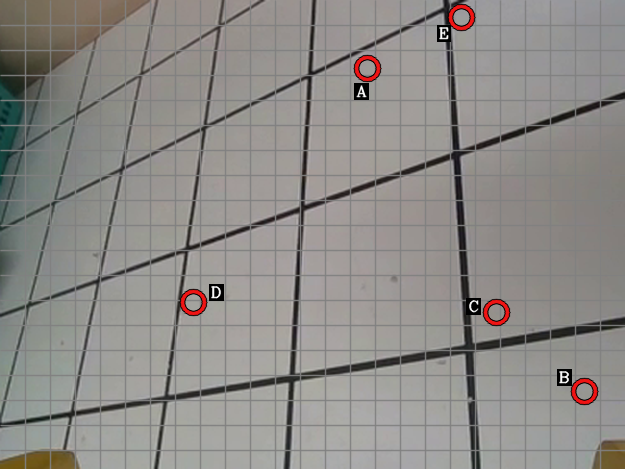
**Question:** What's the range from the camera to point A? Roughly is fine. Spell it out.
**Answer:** three hundred ninety-five millimetres

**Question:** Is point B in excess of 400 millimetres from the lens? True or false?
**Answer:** false

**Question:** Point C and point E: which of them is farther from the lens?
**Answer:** point E

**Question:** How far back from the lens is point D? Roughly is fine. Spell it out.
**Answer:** four hundred thirteen millimetres

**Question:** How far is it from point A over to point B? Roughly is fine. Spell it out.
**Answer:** two hundred thirty millimetres

